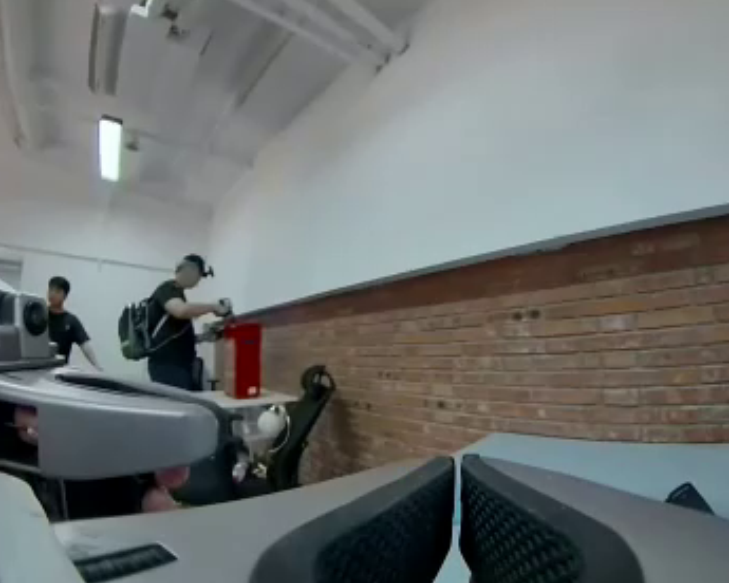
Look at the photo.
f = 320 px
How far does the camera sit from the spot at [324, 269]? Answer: 1967 millimeters
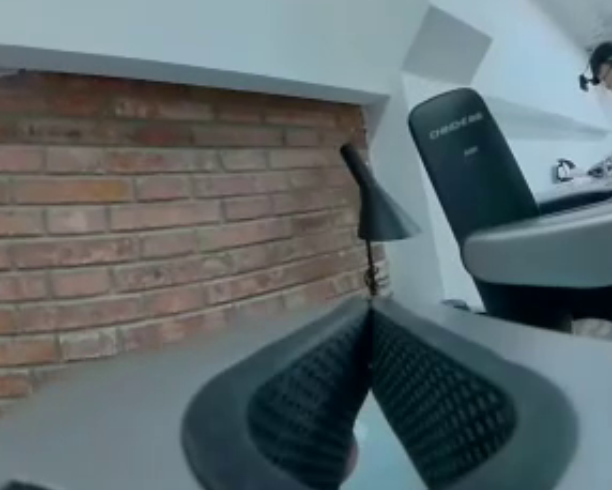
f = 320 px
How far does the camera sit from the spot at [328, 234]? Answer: 910 millimeters
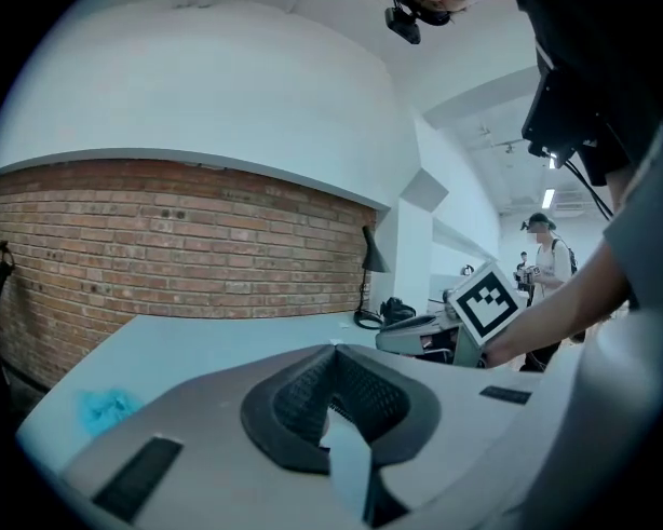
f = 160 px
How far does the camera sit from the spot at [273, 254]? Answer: 759 millimeters
